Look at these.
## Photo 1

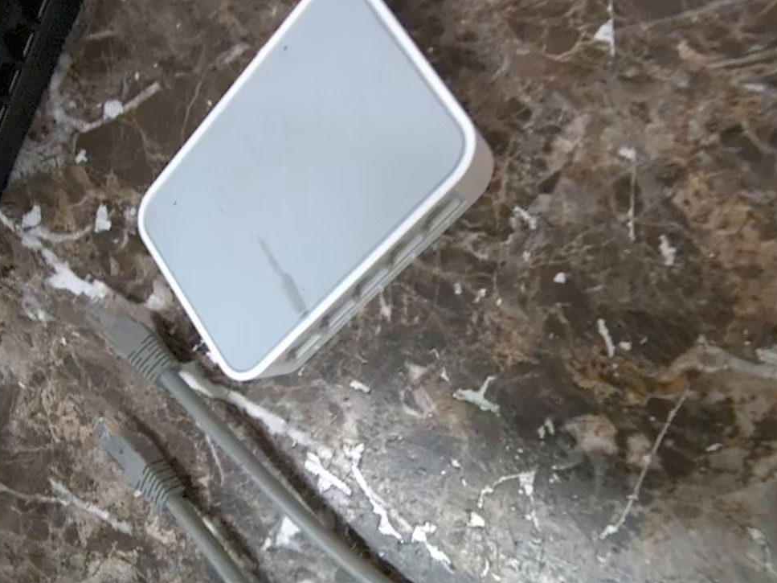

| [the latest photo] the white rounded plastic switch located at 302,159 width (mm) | 105 |
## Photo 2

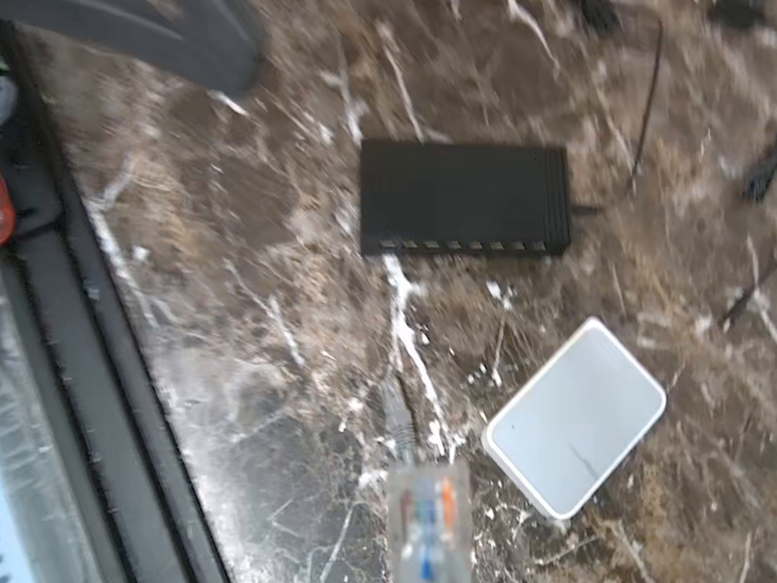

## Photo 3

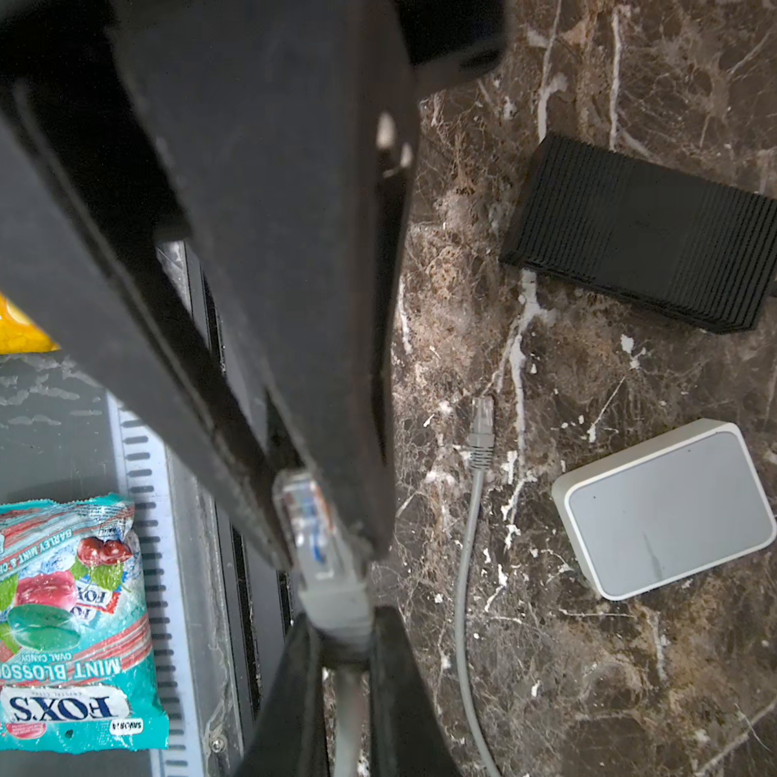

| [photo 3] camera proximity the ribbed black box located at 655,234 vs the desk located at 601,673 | ribbed black box |
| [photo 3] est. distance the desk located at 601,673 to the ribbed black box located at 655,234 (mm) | 256 |
